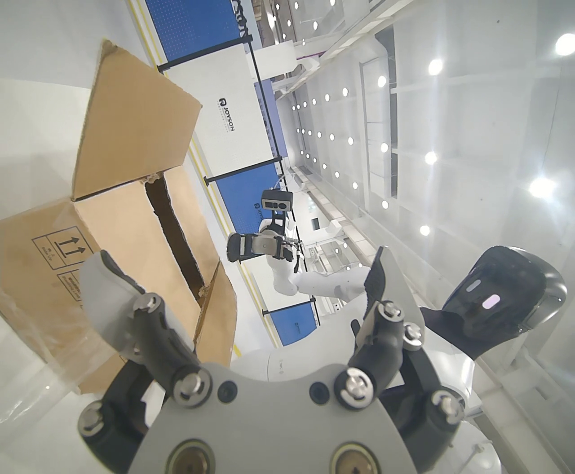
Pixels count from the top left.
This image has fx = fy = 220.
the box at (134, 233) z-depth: 227 mm.
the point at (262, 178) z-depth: 3079 mm.
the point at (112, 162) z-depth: 188 mm.
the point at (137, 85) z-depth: 177 mm.
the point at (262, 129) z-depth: 2736 mm.
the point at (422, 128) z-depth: 4940 mm.
